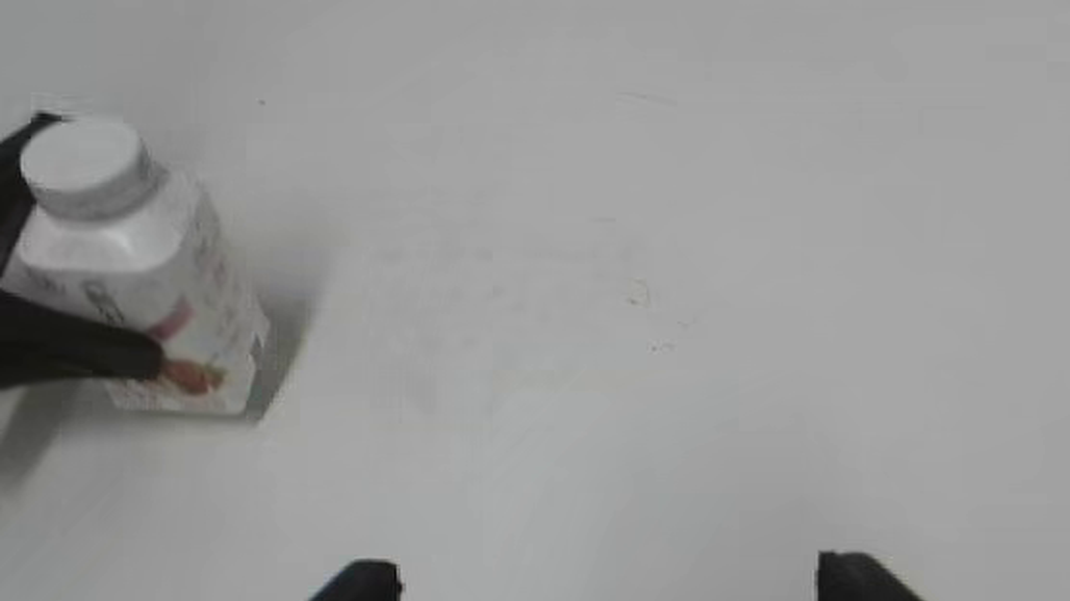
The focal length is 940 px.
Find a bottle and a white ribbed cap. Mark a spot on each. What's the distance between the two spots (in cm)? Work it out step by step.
Bottle: at (122, 245), depth ≈ 33.0 cm
White ribbed cap: at (87, 168), depth ≈ 32.2 cm
Offset across the image ≈ 2.5 cm
Depth offset = 33.0 - 32.2 = 0.8 cm
Straight-line distance = √(offset across the image² + depth offset²) = √(2.5² + 0.8²) = 2.6 cm
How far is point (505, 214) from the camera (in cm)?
51.0
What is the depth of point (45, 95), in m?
0.56
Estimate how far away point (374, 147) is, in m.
0.54
